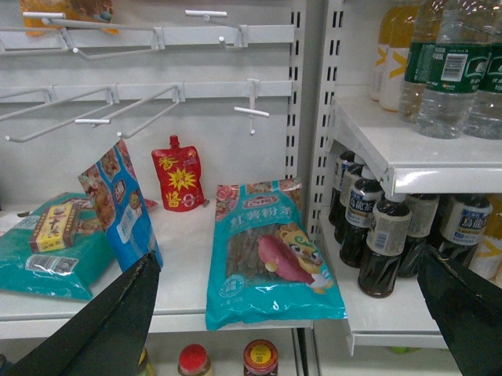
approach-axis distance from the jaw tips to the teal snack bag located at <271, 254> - 0.324 m
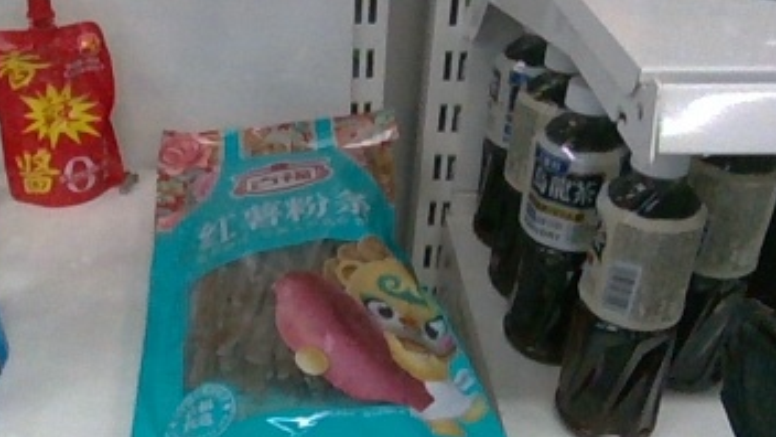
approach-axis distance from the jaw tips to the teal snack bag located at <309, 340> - 0.312 m
